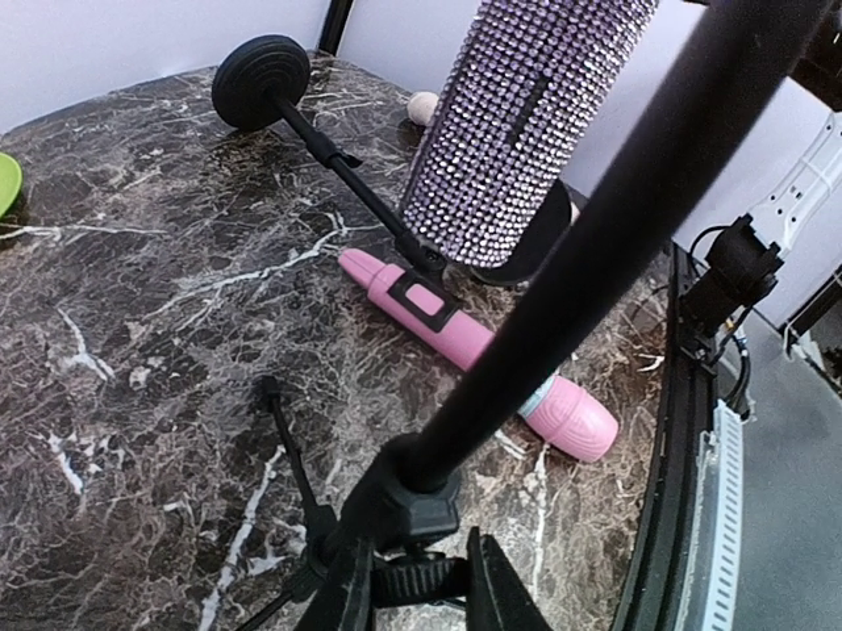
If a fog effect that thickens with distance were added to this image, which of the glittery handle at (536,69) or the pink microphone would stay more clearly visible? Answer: The glittery handle.
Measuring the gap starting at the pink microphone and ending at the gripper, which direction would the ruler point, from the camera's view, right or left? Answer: Left.
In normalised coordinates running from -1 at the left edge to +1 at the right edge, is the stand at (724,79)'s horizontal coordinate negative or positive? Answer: Positive.
